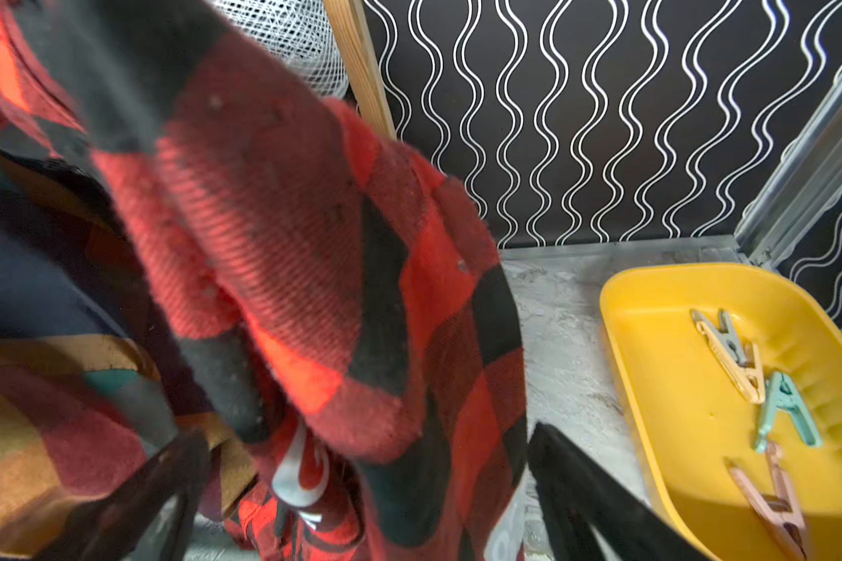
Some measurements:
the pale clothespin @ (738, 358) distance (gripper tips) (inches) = 17.3
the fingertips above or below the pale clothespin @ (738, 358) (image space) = below
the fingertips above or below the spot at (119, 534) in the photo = above
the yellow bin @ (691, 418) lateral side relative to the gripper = right
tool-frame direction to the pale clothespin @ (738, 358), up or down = down
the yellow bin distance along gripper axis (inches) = 6.5
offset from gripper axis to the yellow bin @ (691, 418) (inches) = 12.0 to the right, 7.2 down
